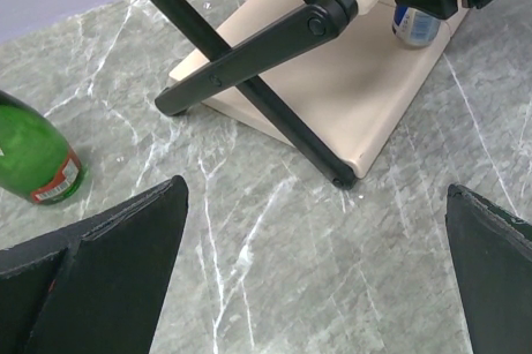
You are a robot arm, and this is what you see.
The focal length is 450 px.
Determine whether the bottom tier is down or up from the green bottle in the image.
up
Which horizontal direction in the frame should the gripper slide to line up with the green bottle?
left
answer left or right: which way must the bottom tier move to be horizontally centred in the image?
left
